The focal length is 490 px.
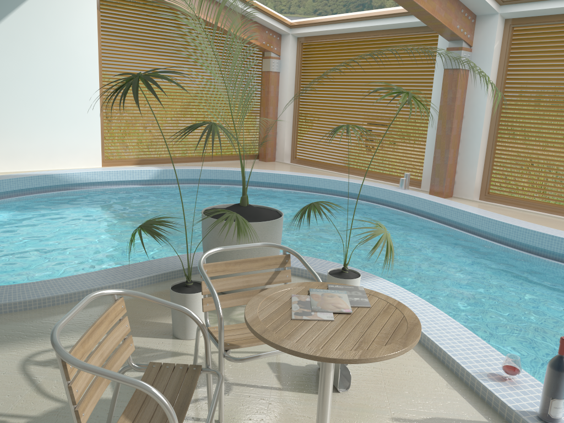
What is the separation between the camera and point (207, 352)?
2.19 metres

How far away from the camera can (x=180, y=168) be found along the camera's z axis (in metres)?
9.87

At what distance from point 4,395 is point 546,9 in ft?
26.8

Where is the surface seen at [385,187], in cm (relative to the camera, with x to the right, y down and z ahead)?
(188, -44, 891)

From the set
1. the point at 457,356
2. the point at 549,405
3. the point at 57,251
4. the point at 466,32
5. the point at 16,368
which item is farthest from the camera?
the point at 466,32

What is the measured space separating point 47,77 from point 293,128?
18.3ft

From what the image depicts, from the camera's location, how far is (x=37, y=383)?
2614mm

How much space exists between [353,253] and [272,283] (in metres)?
3.36

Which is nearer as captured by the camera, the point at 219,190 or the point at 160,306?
the point at 160,306

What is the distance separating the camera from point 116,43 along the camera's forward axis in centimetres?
1006

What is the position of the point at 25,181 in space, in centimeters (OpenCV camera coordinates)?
(-428, -50, 816)

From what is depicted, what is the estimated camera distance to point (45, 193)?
8.51 m

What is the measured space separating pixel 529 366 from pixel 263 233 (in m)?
2.17

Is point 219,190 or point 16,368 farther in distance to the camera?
point 219,190

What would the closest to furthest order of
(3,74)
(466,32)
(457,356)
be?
(457,356), (466,32), (3,74)

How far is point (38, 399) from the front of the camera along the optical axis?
2.48 meters

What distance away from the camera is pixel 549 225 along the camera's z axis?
694 centimetres

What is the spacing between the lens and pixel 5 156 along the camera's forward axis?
8731 mm

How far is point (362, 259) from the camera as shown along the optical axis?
583 centimetres

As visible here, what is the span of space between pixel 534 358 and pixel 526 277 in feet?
6.60

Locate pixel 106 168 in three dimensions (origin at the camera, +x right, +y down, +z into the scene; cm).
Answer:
(-339, -84, 944)

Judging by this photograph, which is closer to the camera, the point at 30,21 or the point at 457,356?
the point at 457,356

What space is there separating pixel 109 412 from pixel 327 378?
3.42 feet
